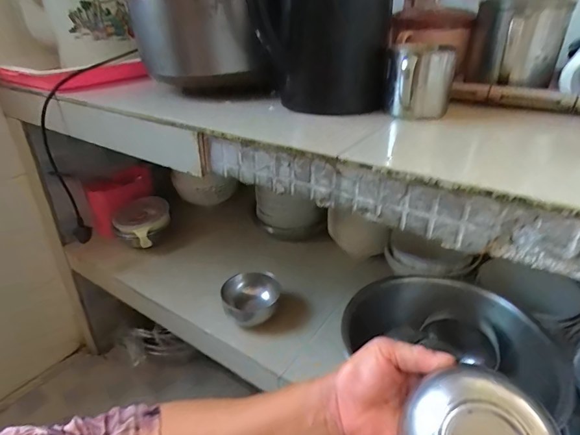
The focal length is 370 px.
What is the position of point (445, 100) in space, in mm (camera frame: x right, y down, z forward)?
(209, -158, 497)

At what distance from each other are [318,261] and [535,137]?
522mm

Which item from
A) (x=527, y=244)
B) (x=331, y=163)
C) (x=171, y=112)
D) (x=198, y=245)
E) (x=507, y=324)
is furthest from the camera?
(x=198, y=245)

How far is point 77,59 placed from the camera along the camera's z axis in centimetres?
83.2

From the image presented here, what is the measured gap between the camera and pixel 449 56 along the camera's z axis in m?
0.465

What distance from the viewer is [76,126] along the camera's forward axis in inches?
27.84

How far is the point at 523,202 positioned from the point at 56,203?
954mm

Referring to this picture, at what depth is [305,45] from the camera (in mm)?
507

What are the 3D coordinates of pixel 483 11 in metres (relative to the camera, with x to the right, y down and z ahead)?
(0.287, -0.306, 0.547)

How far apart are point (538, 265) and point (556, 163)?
35.9 centimetres

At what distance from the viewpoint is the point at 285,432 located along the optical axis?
1.007 feet

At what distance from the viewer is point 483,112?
0.552 metres

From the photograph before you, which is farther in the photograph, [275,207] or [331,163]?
[275,207]

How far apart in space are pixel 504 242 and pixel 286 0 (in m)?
0.399

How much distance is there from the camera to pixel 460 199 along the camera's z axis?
1.109ft

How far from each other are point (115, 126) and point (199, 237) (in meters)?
0.347

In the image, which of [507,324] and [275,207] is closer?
[507,324]

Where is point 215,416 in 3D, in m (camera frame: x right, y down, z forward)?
(-0.064, 0.172, 0.319)

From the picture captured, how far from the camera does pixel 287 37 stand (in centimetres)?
51.0

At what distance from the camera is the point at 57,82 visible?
67.7cm

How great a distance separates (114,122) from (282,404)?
61.2 cm

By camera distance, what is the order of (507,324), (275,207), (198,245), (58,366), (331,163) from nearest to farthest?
1. (331,163)
2. (507,324)
3. (275,207)
4. (198,245)
5. (58,366)

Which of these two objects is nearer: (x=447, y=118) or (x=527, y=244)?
(x=527, y=244)
